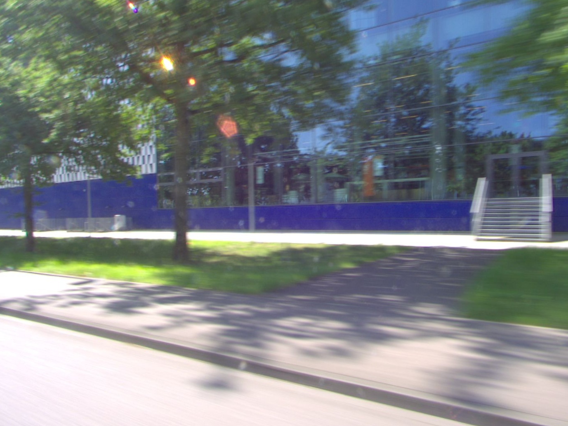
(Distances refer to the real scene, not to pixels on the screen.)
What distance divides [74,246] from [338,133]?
14.8 metres

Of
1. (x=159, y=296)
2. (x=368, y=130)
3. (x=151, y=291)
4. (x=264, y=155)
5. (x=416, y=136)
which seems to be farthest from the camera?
(x=264, y=155)

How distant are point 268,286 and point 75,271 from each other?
580 centimetres

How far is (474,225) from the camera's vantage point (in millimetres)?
17336

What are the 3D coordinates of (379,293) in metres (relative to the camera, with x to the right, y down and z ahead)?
(1.71, 1.38, 7.17)

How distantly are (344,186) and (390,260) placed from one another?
93.7 feet

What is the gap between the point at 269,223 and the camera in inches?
1146

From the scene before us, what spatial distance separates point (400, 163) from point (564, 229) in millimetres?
17316

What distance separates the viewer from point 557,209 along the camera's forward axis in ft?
63.7

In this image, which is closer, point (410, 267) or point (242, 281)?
point (242, 281)

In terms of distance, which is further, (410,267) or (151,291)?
(410,267)

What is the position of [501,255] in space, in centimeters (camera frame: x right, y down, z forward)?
(658, 123, 1191)

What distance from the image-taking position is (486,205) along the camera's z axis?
1950 centimetres

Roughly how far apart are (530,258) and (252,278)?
7.32 metres

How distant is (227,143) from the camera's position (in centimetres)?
1909

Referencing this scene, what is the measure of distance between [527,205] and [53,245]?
24992 millimetres

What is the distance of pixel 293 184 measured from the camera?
40.8 m

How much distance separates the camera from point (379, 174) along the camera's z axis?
39.6 m

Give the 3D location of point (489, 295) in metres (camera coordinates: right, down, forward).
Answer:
(3.03, 1.17, 5.82)

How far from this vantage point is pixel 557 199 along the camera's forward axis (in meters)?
19.4

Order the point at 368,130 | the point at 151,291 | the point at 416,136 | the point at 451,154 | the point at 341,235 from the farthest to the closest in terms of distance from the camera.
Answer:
the point at 451,154 > the point at 416,136 > the point at 341,235 > the point at 368,130 > the point at 151,291

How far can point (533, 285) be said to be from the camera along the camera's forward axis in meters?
6.55

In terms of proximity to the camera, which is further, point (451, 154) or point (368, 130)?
point (451, 154)
